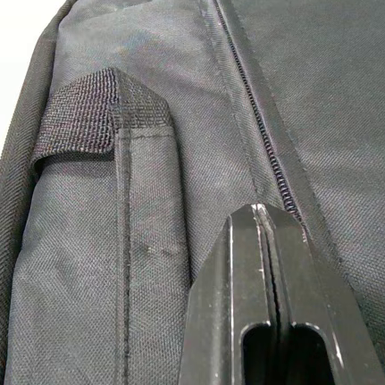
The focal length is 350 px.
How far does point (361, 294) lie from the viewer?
8.3cm

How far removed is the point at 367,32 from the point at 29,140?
0.448 ft

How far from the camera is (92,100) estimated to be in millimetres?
133

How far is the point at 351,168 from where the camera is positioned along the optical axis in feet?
0.333

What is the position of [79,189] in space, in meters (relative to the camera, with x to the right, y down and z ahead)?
(-0.037, -0.001, 0.120)

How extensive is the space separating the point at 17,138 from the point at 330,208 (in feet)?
0.370

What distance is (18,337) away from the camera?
95 millimetres

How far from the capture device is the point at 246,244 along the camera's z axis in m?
0.071

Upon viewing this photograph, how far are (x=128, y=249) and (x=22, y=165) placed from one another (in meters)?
0.056

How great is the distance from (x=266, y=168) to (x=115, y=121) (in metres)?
0.056

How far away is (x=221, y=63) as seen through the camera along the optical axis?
0.455ft

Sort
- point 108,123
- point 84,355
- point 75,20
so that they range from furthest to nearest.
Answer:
point 75,20 > point 108,123 > point 84,355

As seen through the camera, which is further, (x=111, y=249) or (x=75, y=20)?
(x=75, y=20)

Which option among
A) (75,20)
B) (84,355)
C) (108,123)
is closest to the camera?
(84,355)

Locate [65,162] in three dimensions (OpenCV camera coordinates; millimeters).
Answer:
(-44, -11, 127)

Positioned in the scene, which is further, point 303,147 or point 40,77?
point 40,77

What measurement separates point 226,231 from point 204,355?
2.7 cm

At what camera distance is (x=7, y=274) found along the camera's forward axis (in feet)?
0.349

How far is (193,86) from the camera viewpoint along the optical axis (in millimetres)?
136

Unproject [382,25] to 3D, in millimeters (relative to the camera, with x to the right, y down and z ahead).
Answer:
(77, -67, 132)

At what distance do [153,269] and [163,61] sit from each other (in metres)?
0.093

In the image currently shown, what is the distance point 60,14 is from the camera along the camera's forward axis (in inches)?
7.34

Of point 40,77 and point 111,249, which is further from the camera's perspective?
point 40,77
